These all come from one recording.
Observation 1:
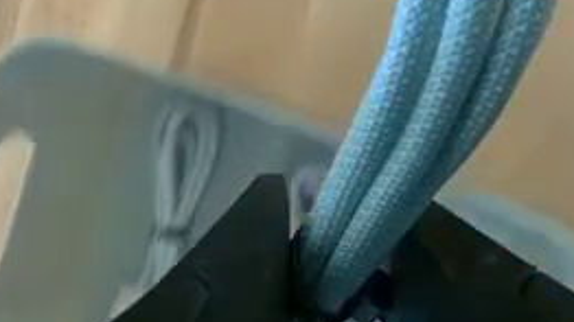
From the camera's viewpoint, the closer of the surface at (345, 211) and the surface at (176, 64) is the surface at (345, 211).
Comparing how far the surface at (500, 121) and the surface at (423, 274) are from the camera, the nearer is the surface at (423, 274).
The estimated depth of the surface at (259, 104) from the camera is 10.6 in.
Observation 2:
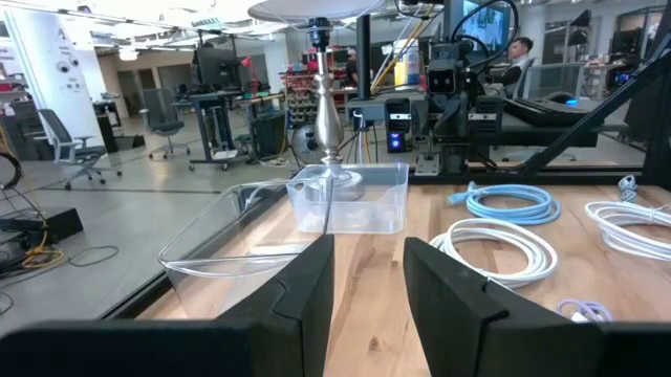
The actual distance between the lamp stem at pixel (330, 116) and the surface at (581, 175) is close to 17.7 in.
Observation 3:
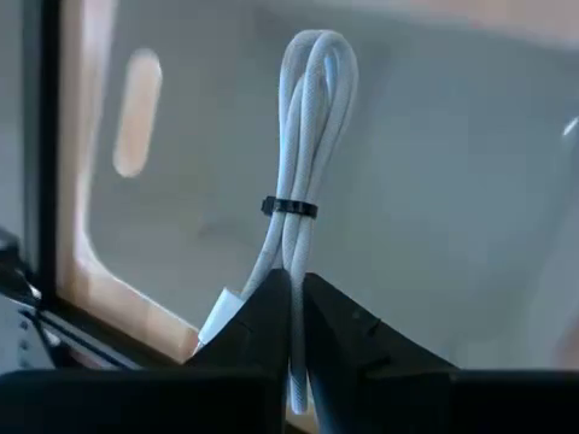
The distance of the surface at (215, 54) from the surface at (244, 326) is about 8.1 in.
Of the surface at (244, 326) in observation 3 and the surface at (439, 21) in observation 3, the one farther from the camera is the surface at (439, 21) in observation 3.
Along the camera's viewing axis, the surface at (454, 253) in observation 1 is 3.2 in out.
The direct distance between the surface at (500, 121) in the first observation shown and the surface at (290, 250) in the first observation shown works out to 7.2 in.
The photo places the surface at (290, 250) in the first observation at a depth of 3.5 in.
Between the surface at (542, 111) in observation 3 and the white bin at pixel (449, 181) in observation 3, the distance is 1.8 in.
